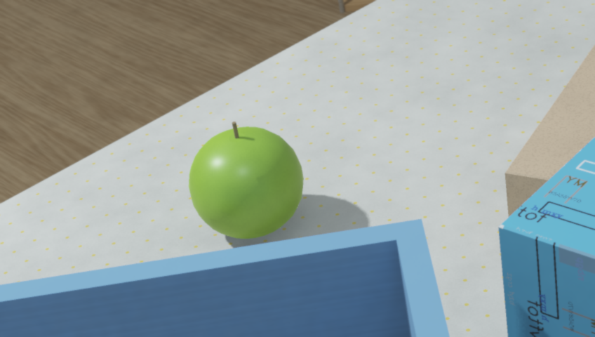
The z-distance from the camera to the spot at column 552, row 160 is 70.6 centimeters.
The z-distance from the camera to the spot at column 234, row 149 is 76.5 centimeters.
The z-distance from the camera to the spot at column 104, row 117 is 224.1 centimeters.
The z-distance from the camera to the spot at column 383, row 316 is 50.1 centimeters.
